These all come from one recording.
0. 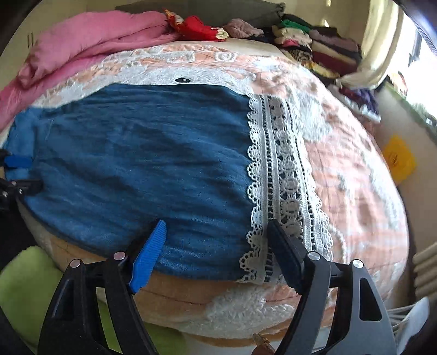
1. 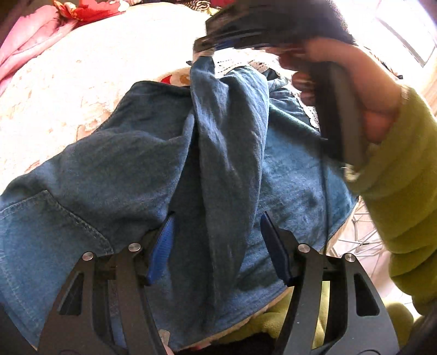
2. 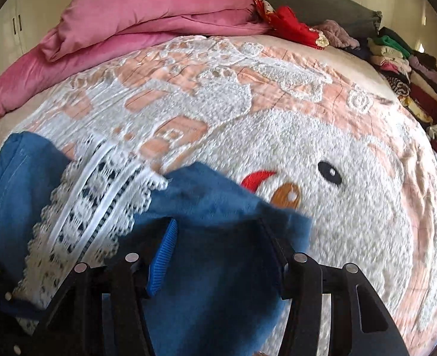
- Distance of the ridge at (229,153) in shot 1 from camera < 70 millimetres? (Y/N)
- N
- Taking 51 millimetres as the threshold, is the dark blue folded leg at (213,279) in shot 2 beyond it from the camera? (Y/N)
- Y
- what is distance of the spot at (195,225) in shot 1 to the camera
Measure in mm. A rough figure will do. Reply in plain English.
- Maybe 111 millimetres.
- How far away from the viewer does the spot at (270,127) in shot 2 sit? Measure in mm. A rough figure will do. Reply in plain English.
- The spot at (270,127) in shot 2 sits about 186 millimetres away.
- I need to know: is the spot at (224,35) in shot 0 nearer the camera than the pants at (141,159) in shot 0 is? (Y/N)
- N
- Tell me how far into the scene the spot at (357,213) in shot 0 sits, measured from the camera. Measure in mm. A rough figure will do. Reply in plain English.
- About 130 millimetres from the camera.
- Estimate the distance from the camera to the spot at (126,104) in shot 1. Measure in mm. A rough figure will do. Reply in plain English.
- 123 millimetres from the camera.
